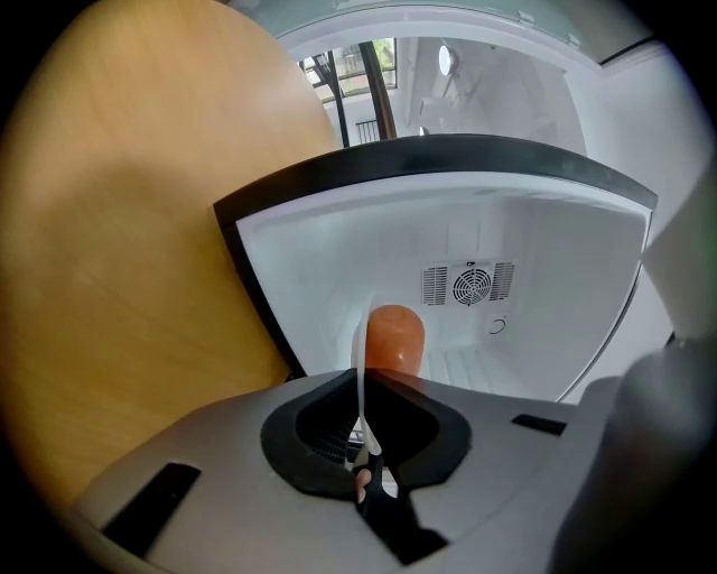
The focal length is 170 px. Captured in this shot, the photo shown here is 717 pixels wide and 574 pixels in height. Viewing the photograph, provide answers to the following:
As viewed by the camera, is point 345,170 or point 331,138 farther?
point 331,138

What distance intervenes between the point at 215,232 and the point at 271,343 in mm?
140

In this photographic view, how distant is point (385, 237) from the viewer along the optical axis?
29.8 centimetres

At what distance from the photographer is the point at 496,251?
270mm

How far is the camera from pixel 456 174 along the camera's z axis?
7.4 cm

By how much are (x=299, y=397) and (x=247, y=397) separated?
27mm

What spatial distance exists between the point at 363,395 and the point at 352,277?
0.258 m

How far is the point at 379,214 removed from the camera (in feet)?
0.921

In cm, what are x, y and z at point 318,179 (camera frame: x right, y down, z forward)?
(-2.4, -6.1, 8.7)

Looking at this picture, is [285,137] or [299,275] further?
[285,137]

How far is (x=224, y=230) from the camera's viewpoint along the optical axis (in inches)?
4.45

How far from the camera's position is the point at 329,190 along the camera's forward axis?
0.089m

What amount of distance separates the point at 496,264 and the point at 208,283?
1.437 feet

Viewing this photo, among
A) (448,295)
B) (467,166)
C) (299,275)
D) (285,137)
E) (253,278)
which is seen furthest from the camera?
(448,295)

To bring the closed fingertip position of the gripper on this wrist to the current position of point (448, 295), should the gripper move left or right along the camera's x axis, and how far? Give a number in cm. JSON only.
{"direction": "right", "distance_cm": 17.9}

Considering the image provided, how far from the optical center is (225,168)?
0.131 meters

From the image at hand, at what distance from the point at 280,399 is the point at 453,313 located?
0.375m

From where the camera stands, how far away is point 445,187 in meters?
0.081

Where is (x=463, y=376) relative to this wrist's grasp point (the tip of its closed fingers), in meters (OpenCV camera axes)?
(0.220, 0.146, 0.203)

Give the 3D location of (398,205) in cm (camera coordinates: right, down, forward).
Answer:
(6.5, -13.6, 26.8)

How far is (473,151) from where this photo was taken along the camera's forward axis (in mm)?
66

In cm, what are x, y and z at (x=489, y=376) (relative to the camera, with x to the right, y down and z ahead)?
(28.3, 19.9, 29.2)

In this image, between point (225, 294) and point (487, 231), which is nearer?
point (225, 294)

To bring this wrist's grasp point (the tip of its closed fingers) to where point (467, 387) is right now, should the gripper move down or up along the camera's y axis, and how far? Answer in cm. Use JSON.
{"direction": "down", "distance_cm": 16.0}

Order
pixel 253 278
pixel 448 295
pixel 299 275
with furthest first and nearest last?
1. pixel 448 295
2. pixel 299 275
3. pixel 253 278

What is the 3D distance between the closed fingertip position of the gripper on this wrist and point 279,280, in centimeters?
10.4

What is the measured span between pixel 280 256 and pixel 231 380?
133mm
